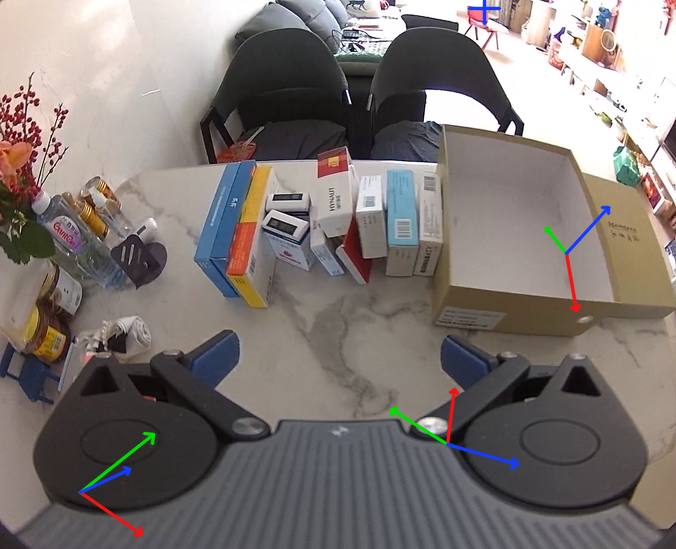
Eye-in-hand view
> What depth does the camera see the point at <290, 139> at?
About 43.1 inches
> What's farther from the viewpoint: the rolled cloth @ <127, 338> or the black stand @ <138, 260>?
The black stand
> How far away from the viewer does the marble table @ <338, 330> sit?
About 15.9 inches
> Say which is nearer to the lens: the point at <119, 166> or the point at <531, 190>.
The point at <531, 190>
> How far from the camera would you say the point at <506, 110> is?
About 33.7 inches
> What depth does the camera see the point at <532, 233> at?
About 17.8 inches
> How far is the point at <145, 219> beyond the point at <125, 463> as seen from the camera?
About 18.0 inches
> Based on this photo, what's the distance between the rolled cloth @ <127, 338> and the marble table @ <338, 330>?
About 11.7 inches
